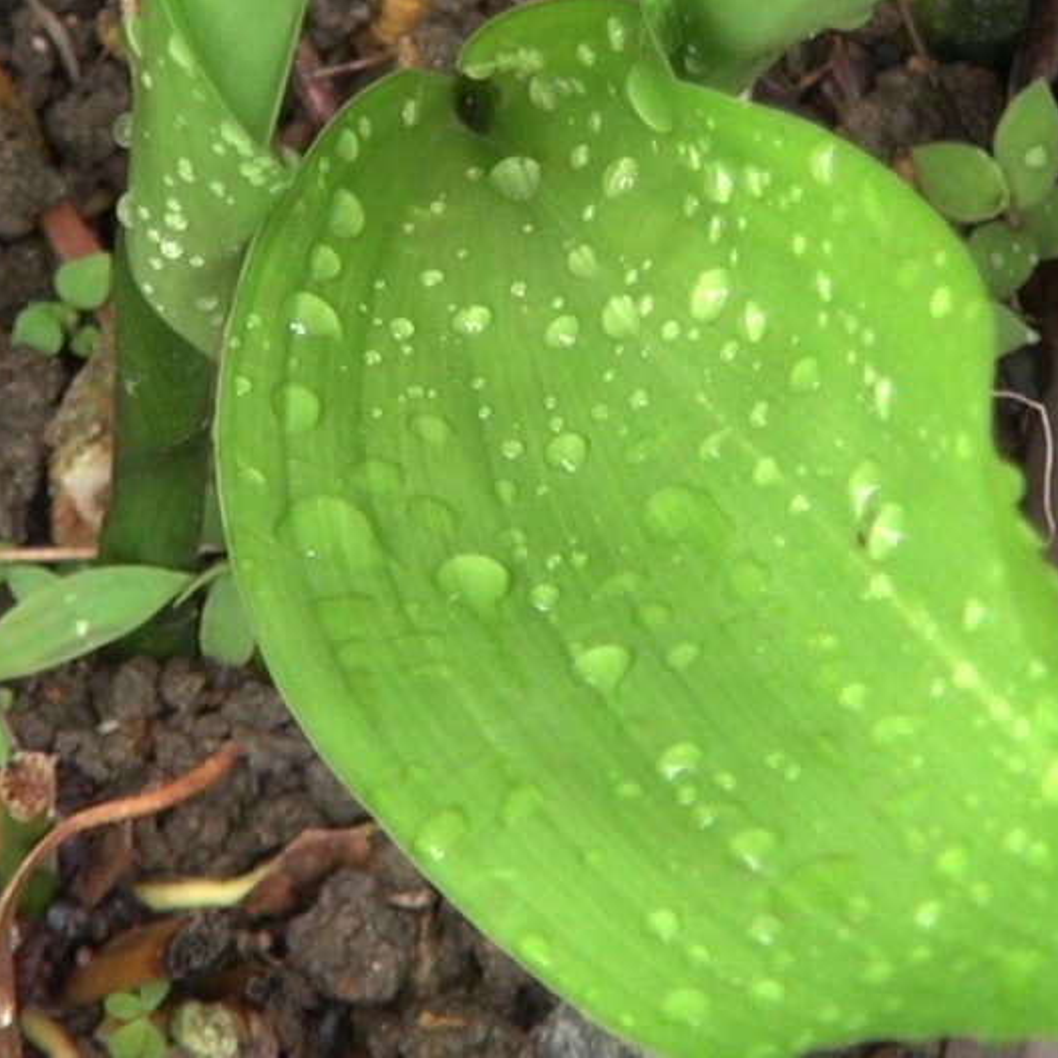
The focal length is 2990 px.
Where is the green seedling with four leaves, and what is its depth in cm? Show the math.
Pixel: (1008, 202)
Edge pixels: (1008, 353), (1018, 93)
Apparent size = √((1018 - 1008)² + (353 - 93)²) = 260 px
Physical size ≈ 3.4 cm
Distance = focal length · physical size / apparent size = 2990 · 3.4 / 260 = 39.1 cm
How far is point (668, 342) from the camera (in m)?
0.291
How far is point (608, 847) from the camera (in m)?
0.277
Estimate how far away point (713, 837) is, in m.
0.276
